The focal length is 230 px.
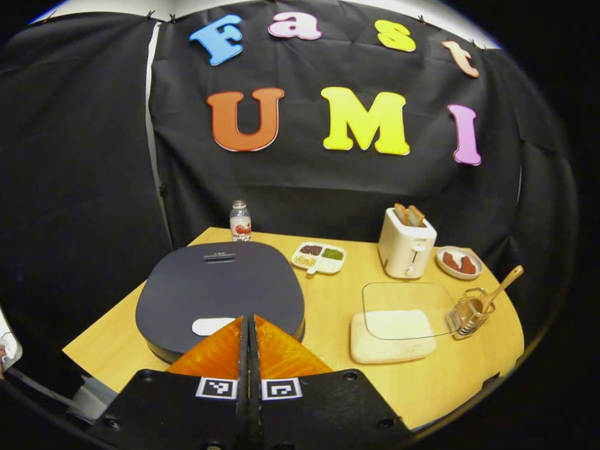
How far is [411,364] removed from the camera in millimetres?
302

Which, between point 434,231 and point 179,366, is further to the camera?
point 434,231

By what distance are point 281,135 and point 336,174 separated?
10.14 inches

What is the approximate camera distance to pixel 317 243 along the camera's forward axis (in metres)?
0.769

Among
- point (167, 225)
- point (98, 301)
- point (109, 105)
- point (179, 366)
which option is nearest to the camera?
point (179, 366)

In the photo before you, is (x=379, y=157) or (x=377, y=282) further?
(x=379, y=157)

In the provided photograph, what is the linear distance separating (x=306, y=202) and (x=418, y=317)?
2.002ft

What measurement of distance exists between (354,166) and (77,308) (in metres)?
1.323

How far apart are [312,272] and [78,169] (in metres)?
0.919

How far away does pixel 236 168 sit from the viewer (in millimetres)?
809

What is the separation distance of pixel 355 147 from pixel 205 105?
621mm

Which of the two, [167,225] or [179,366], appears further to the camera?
[167,225]

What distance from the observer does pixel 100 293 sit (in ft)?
2.075

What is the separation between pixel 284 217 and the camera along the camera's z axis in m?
0.876

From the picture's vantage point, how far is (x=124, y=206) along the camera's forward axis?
71.2 centimetres

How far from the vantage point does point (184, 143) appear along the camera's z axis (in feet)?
2.530

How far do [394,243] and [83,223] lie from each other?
107.3cm

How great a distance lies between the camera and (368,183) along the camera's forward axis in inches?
31.75

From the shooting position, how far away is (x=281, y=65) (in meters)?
0.649

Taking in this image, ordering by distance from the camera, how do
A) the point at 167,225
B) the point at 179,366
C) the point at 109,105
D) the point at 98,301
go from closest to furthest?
1. the point at 179,366
2. the point at 109,105
3. the point at 98,301
4. the point at 167,225

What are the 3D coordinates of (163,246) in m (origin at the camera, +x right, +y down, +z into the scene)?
(-0.673, 0.127, 0.953)

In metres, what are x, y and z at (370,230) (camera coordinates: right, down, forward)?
(0.288, 0.026, 0.876)

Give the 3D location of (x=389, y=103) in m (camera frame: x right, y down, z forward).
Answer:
(0.369, -0.511, 0.680)
